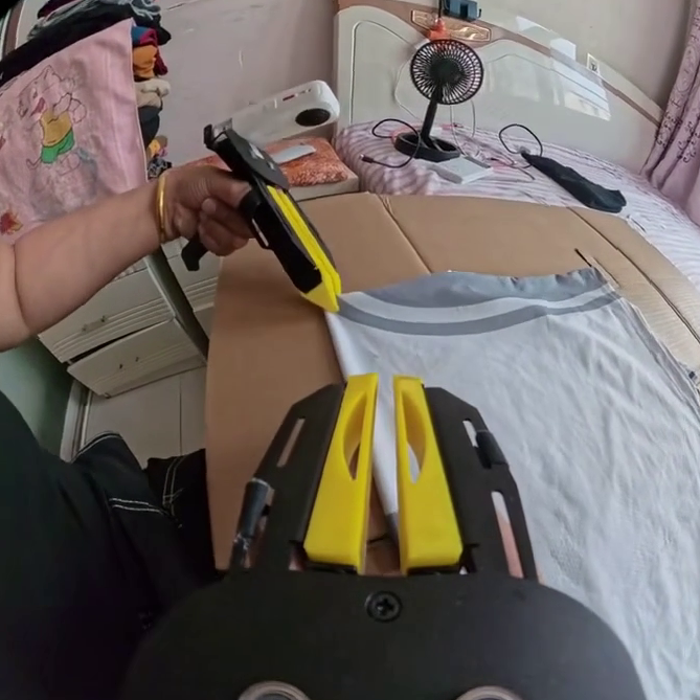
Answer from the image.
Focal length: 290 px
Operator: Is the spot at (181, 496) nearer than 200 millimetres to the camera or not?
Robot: No.
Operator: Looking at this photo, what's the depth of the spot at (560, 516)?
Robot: 197 millimetres.
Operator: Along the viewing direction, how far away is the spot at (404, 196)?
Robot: 619 millimetres.
